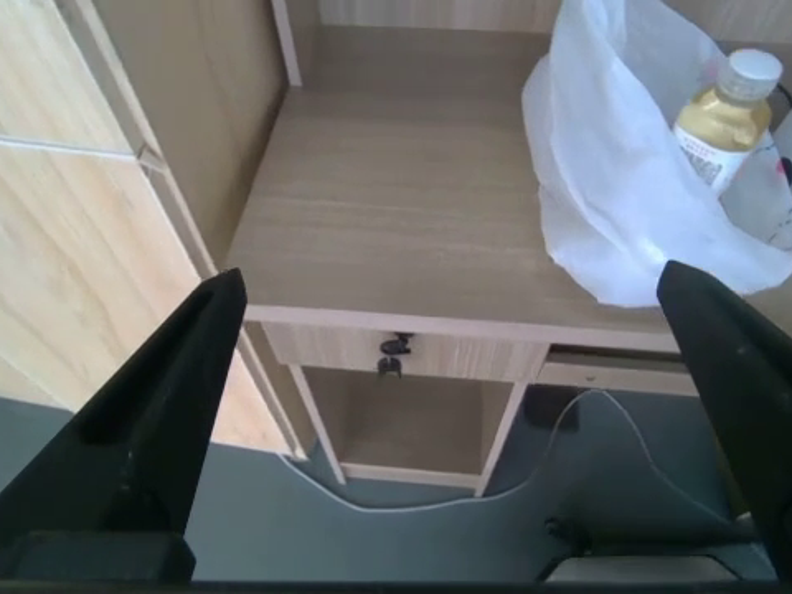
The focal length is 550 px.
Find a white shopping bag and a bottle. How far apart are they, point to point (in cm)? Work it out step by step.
White shopping bag: at (636, 215), depth ≈ 43.9 cm
Bottle: at (723, 121), depth ≈ 41.1 cm
Difference in the image plane ≈ 8.6 cm
Depth difference = 43.9 − 41.1 = 2.8 cm
Total distance = √(difference in the image plane² + depth difference²) = √(8.6² + 2.8²) = 9.0 cm
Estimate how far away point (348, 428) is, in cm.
101.6
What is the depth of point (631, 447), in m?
1.11
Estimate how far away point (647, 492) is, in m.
1.06
